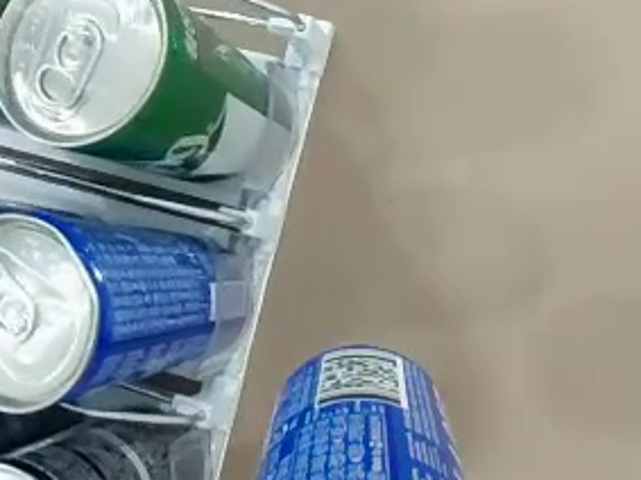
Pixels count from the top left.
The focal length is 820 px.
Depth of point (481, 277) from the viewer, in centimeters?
32.5 cm

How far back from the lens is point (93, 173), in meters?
0.353 m

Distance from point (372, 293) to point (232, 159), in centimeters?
8.6 cm

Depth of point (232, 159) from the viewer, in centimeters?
28.8 cm

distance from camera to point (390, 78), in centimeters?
33.4 cm

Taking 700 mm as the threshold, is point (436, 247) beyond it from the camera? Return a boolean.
False

